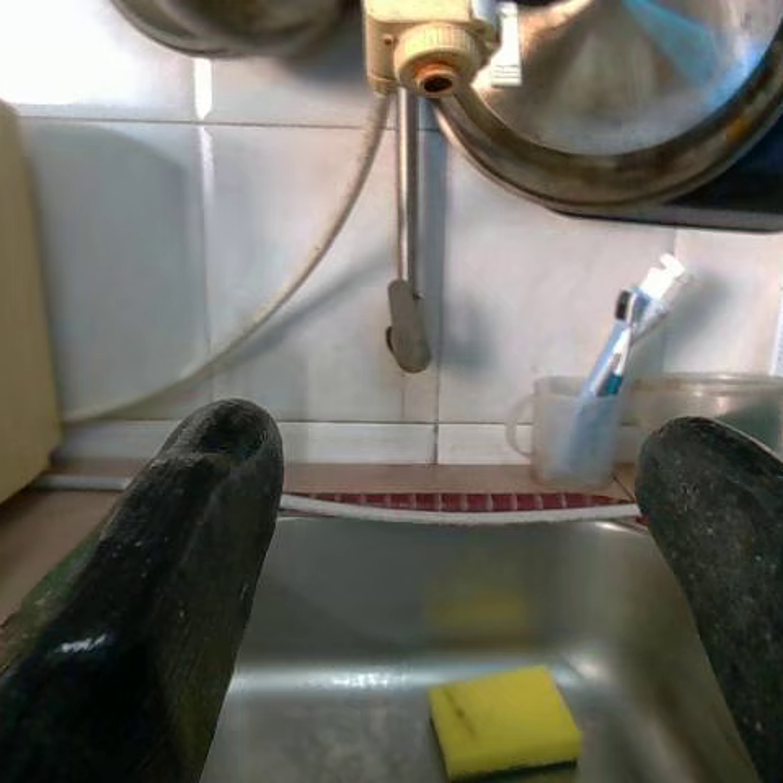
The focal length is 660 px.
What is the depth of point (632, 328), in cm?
45.7
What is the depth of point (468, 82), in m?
0.318
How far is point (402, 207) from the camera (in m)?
0.485
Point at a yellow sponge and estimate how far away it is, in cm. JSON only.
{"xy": [503, 723], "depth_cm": 44.7}
